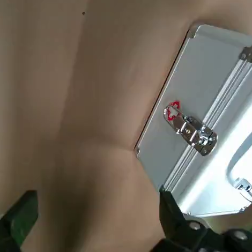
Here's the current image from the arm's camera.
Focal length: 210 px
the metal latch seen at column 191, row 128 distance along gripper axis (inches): 4.7
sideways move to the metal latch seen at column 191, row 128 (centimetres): 11.0 right
